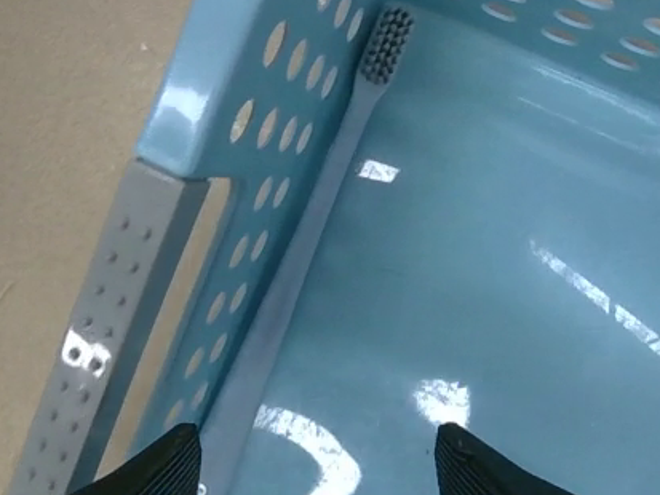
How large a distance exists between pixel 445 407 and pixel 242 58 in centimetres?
12.1

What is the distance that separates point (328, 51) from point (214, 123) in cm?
5.1

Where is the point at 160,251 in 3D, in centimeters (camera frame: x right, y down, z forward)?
(-2.9, 0.1, 11.7)

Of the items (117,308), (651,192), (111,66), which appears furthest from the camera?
(111,66)

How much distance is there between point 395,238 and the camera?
0.19 m

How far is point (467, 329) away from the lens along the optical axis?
192 mm

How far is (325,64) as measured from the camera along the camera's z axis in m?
0.16

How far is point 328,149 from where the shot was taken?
191 mm

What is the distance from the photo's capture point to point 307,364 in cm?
20.0

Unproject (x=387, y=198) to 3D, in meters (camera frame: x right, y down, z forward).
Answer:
(0.016, -0.013, 0.191)

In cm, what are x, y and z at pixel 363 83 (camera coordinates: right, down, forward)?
(0.9, -4.4, 18.6)

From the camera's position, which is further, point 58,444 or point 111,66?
point 111,66

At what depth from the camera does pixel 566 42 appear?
163mm

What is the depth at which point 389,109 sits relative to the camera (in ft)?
0.62

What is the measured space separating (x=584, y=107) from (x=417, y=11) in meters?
0.05

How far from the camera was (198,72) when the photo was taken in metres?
0.11

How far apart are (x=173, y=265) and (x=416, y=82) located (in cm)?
9.3

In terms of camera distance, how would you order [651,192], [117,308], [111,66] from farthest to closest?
[111,66] → [651,192] → [117,308]

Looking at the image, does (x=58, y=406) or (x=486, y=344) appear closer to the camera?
(x=58, y=406)

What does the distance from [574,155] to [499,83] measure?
0.03m

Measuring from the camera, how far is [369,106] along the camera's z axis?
0.19 meters

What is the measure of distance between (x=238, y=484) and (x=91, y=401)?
97 mm
